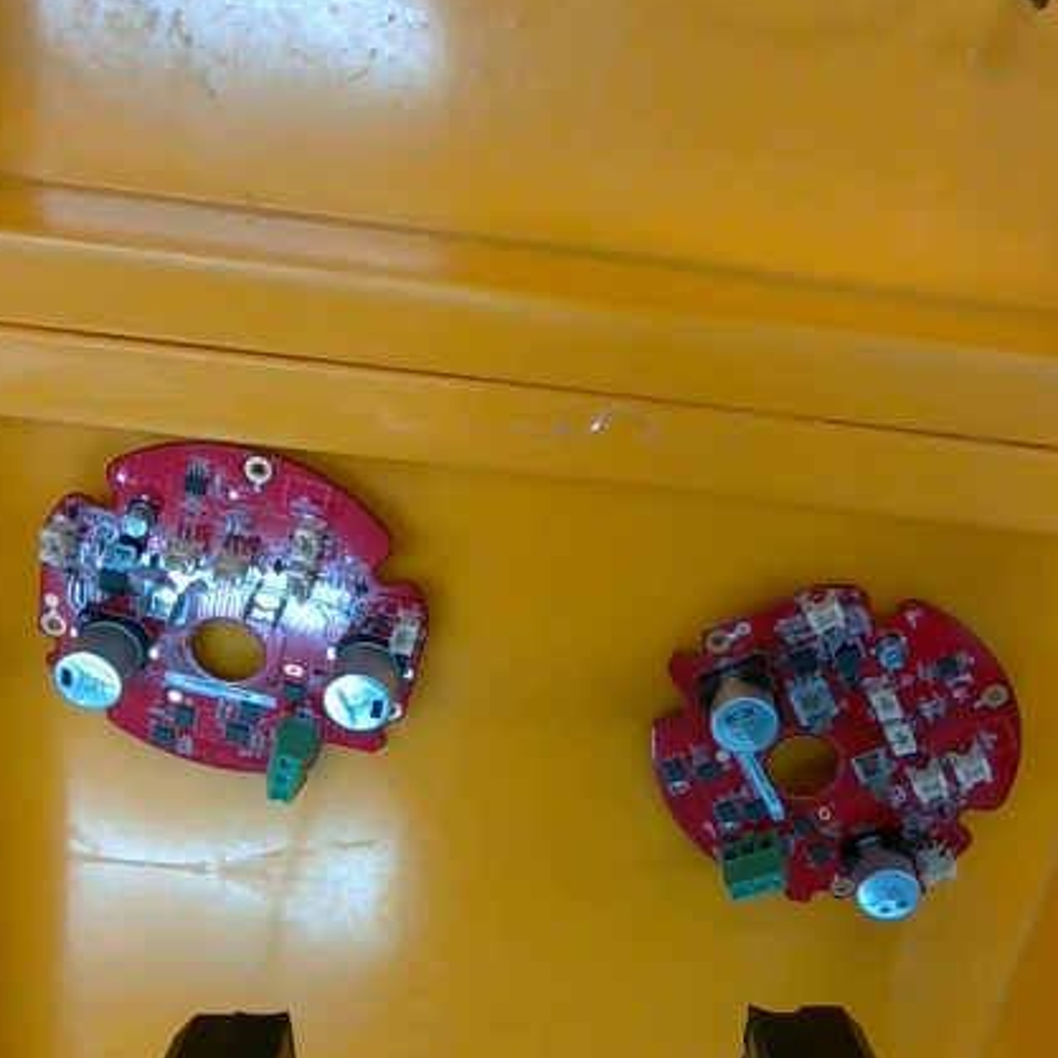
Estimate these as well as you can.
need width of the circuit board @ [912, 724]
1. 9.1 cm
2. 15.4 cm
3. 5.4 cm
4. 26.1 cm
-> 1
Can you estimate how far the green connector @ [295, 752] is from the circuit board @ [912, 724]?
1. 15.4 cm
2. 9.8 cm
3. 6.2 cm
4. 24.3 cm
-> 1
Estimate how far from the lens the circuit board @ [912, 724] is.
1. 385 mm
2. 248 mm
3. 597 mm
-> 2
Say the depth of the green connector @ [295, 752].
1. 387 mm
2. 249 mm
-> 2
